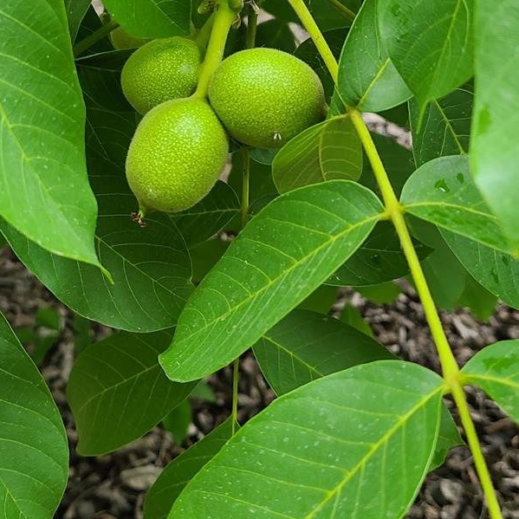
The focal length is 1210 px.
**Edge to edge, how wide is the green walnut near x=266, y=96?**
3.6 cm

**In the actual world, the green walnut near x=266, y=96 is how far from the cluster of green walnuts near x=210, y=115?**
2.2 cm

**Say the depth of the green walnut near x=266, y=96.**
44.1 cm

